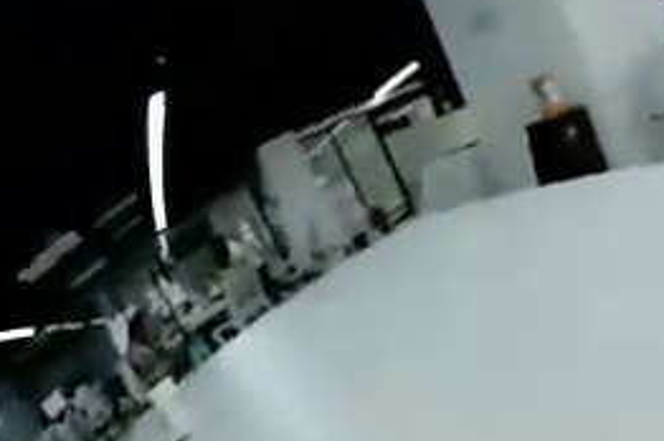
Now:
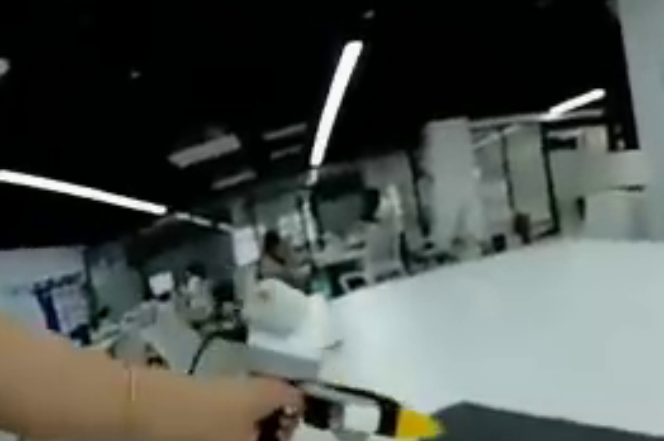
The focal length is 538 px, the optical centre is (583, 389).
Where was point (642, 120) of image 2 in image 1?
[462, 76]
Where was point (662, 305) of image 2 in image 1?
[518, 273]
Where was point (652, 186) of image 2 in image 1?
[487, 137]
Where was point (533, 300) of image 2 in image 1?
[377, 311]
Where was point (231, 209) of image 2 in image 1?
[97, 301]
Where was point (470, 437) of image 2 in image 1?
out of view
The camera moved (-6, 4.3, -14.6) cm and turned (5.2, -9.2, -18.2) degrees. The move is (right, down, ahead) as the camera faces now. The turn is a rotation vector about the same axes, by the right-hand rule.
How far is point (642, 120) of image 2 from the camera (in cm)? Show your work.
Same point in image 1: (462, 76)
Lens distortion: too large to triangulate
Depth by eye: about 313.8 cm
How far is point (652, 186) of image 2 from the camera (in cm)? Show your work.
Same point in image 1: (487, 137)
Lens distortion: too large to triangulate
Depth by eye: about 322.6 cm
